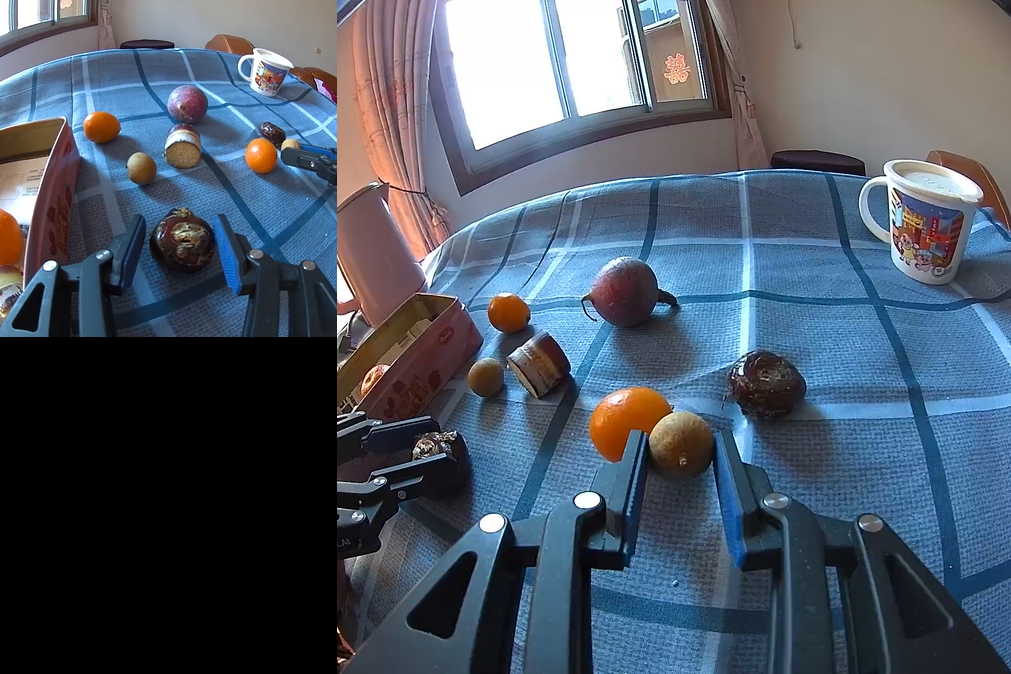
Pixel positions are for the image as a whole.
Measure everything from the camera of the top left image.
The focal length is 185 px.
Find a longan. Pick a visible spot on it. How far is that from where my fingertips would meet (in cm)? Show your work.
Where the fingertips would meet: at (177, 220), depth: about 13.1 cm
Longan: at (141, 168), depth: about 15.0 cm
Ahead = object depth - fingertip depth = 15.0 - 13.1 = 1.9 cm
Right of the fingertips: about -2.9 cm
Down from the fingertips: about -3.9 cm
Straight-line distance = sqrt(ahead^2 + right^2 + down^2) = sqrt(1.9^2 + (-2.9)^2 + (-3.9)^2) = 5.2 cm
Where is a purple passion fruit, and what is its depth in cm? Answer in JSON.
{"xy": [188, 103], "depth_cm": 20.9}
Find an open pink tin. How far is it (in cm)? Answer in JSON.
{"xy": [61, 177], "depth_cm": 12.1}
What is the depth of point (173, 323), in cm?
8.7
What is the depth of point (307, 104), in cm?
34.2
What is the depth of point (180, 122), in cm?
23.8
